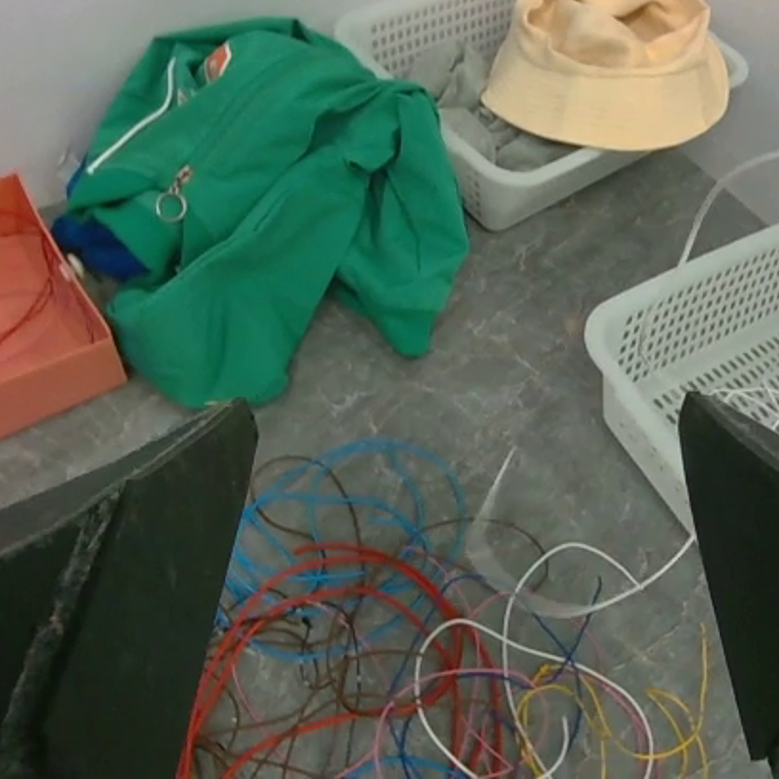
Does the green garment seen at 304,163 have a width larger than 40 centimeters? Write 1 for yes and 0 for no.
0
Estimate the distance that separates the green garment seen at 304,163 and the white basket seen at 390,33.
roughly 24.0 centimeters
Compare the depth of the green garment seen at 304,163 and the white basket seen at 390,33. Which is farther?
the white basket
